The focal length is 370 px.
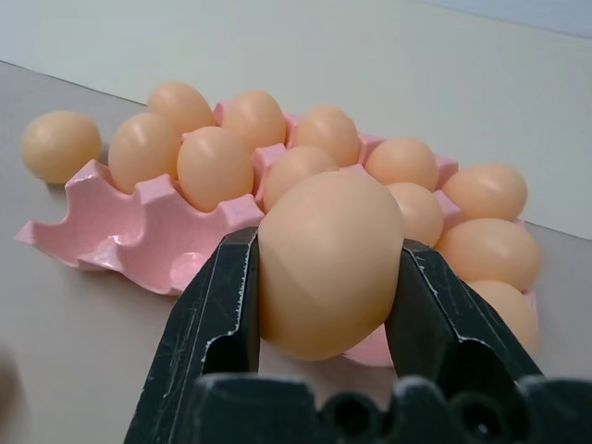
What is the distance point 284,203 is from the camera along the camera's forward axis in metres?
0.091

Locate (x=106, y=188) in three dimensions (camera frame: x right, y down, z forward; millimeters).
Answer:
(-96, -17, 190)

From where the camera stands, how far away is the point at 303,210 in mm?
85

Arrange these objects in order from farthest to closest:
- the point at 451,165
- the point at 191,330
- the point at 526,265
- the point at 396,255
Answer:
the point at 451,165, the point at 526,265, the point at 396,255, the point at 191,330

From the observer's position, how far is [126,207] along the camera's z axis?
19.0 centimetres

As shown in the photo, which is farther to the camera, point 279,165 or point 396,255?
point 279,165

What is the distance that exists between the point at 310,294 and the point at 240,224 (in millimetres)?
95

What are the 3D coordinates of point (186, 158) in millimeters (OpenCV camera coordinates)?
(-54, -32, 187)

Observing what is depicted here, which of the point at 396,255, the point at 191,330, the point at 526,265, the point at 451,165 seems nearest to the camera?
the point at 191,330

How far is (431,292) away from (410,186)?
4.45 inches

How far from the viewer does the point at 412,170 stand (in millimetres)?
195

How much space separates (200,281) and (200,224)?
11.3 cm

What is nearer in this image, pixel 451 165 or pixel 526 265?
pixel 526 265

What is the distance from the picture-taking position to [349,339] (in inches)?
3.28

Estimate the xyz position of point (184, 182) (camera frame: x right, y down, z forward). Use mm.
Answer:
(-54, -19, 185)

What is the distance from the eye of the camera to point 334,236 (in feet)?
0.263

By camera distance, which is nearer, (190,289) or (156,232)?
(190,289)

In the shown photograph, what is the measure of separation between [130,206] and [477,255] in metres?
0.168

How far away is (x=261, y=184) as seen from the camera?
193 millimetres

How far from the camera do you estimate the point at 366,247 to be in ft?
0.264

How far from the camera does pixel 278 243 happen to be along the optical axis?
84mm

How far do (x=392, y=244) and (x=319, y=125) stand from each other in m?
0.140

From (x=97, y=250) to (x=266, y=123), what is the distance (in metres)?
0.115
